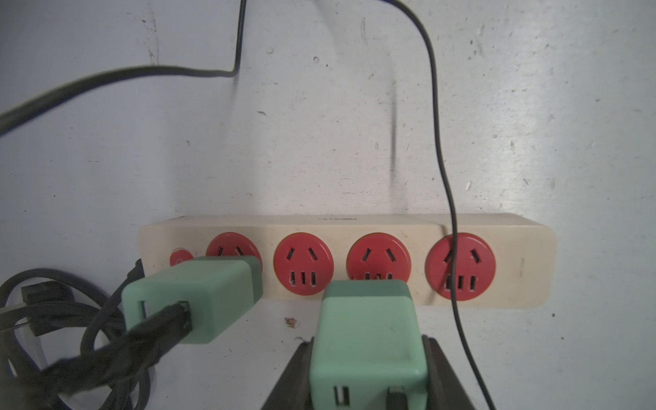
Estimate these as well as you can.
- What is the direct line distance between the mint-green square charger block at (369, 337) and the point at (520, 75)? [cm]
- 15.5 centimetres
- What is the direct line distance between the point at (432, 319) and the point at (201, 84)? [cm]
- 22.3 centimetres
- What is the direct line distance between the point at (240, 248) and the point at (313, 187)? [cm]
- 5.9 centimetres
- What is the direct line distance between the point at (280, 380) and the point at (194, 119)? [cm]
- 16.7 centimetres
- Report the depth value at the mint-green square charger block at (369, 337). [cm]
- 8.0 centimetres
- How far is the point at (432, 319) from me, looking through this camera? [cm]
- 16.6 centimetres
- How do the point at (280, 380) and the point at (194, 119) compare, which is closer to the camera?
- the point at (280, 380)
